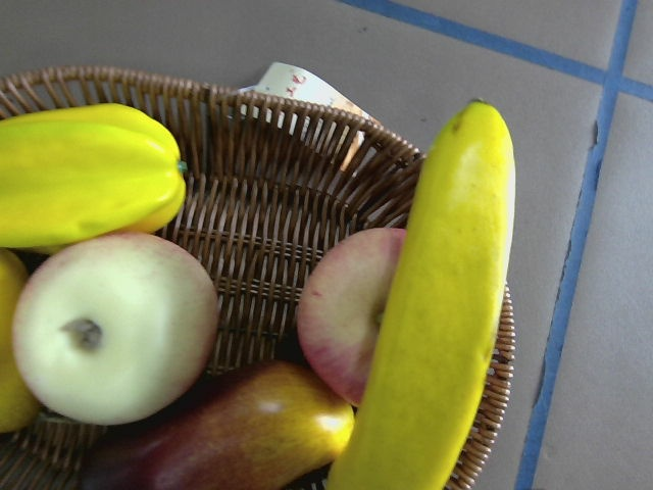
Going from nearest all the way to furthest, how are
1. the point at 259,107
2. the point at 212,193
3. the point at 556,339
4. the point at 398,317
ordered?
the point at 398,317, the point at 259,107, the point at 212,193, the point at 556,339

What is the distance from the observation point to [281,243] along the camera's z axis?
0.830ft

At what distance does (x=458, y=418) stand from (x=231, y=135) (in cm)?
16.5

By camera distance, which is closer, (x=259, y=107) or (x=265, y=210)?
(x=259, y=107)

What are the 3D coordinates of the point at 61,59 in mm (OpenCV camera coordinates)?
(-147, -101, 260)

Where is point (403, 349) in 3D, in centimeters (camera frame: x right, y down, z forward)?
(2.5, 3.5, 15.6)

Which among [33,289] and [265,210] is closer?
[33,289]

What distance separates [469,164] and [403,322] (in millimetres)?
60

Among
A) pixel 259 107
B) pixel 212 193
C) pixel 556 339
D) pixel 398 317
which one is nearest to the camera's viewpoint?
pixel 398 317

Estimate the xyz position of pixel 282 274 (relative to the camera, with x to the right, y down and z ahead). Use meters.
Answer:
(-0.025, 0.016, 0.253)

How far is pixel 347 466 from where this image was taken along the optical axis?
16.3cm

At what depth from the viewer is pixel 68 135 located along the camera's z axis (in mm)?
185

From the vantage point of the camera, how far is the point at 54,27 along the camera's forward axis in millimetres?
261

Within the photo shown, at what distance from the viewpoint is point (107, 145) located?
0.623 ft

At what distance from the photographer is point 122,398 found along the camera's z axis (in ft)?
0.581

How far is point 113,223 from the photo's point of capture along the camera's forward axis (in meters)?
0.192

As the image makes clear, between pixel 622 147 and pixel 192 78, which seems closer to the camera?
pixel 192 78

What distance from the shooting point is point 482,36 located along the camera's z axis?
28.5cm

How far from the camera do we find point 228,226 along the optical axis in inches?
9.97

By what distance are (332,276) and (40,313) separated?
0.362 feet

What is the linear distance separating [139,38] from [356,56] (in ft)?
0.405

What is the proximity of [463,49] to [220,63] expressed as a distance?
14.4 centimetres

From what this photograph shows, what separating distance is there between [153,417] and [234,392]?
0.034m
